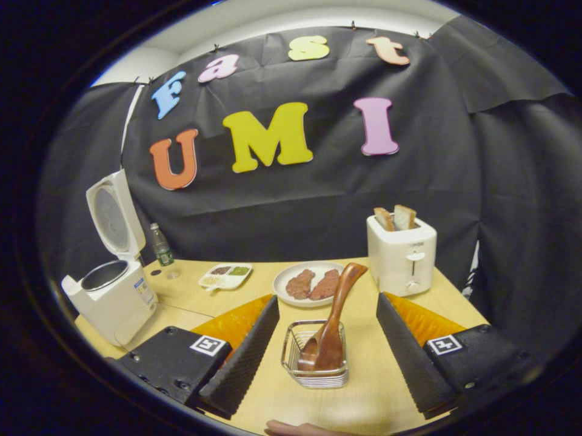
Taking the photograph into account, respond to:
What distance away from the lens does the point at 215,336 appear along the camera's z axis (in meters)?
0.082

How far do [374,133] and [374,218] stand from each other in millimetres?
463

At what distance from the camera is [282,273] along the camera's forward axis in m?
0.540

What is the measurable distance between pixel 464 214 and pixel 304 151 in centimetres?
80.8

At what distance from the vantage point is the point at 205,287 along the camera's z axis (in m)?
0.536

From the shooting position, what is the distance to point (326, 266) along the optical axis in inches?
22.27

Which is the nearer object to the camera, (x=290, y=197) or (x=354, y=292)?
(x=354, y=292)

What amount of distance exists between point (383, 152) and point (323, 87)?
423mm

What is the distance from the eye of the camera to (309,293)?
43.2cm

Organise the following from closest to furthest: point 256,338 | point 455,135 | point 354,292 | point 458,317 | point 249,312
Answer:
point 256,338 → point 249,312 → point 458,317 → point 354,292 → point 455,135

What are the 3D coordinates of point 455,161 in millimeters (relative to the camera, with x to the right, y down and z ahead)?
(725, -306, 614)

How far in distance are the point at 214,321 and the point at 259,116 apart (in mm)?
850

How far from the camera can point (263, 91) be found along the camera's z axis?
687 mm

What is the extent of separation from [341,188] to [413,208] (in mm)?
342

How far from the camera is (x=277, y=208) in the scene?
842mm

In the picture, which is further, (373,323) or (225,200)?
(225,200)

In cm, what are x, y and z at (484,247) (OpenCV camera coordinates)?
(87.1, 15.2, 55.3)

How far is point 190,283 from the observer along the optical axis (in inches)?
22.60

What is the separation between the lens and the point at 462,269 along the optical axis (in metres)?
0.684

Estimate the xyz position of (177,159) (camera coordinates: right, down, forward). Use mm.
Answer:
(-576, -323, 812)

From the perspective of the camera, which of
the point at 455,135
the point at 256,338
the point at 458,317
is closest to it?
the point at 256,338

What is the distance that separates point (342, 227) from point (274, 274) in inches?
15.57

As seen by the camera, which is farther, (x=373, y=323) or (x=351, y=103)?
(x=351, y=103)
